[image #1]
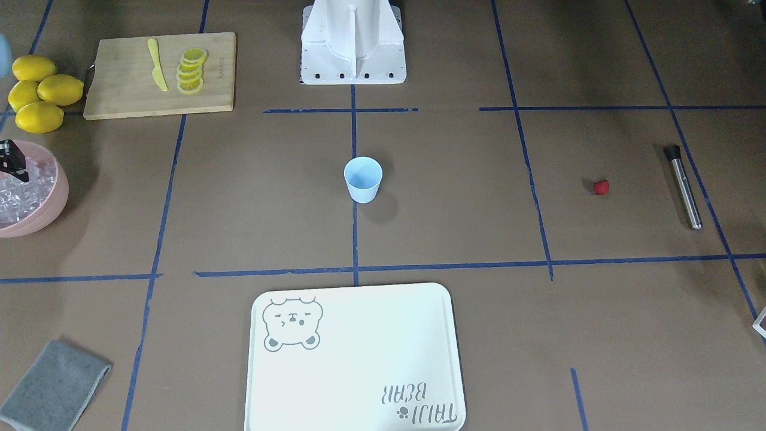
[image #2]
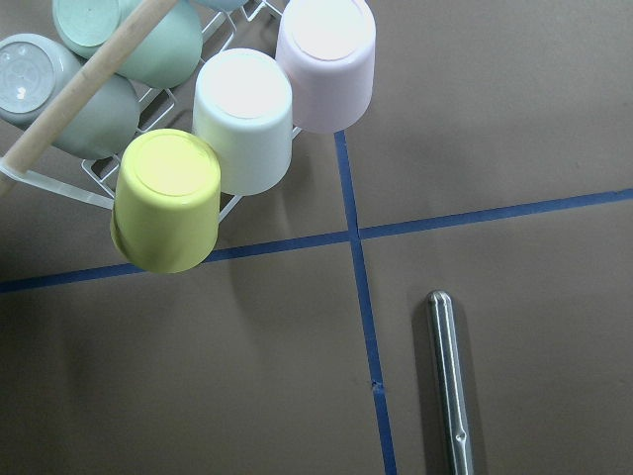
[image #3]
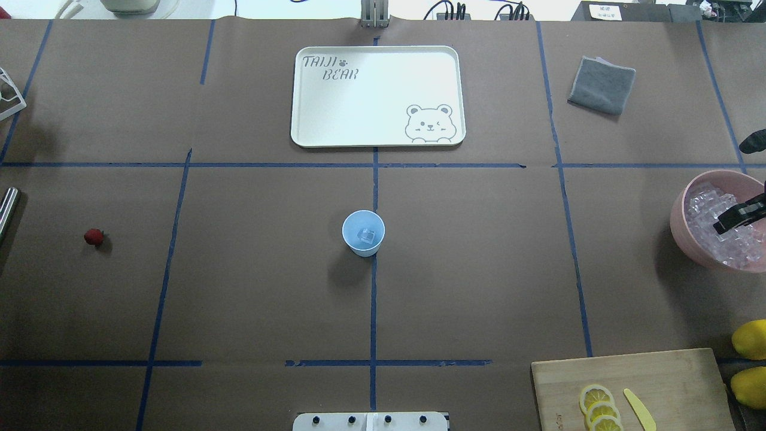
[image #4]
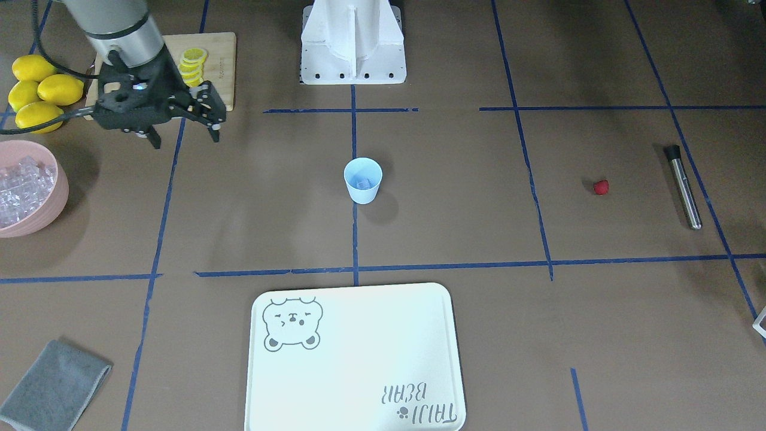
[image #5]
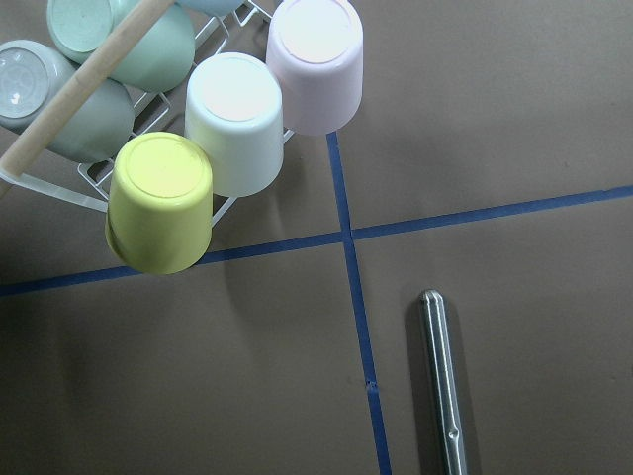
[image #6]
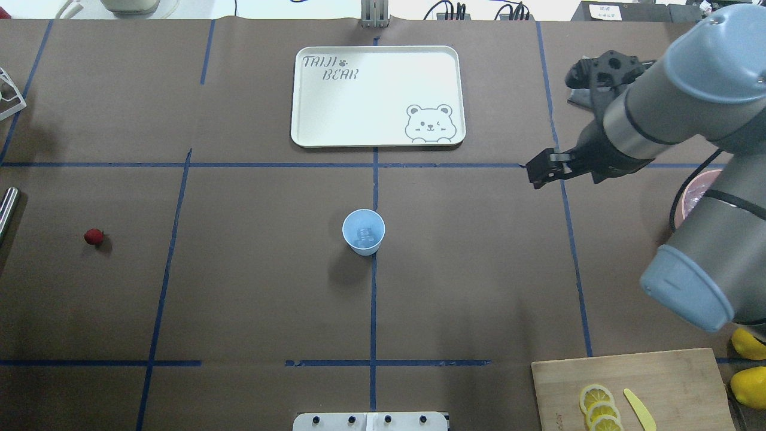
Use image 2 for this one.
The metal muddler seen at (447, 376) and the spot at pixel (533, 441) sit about 10 cm from each other.
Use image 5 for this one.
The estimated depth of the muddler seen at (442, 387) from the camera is 38 cm.
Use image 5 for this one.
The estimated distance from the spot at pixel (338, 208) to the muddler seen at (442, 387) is 18 cm.
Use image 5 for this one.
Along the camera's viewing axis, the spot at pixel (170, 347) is 42 cm out.
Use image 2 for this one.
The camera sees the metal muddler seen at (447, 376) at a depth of 38 cm.
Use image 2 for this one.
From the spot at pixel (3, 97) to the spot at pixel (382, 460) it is 39 cm.
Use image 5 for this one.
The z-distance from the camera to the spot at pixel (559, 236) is 41 cm.
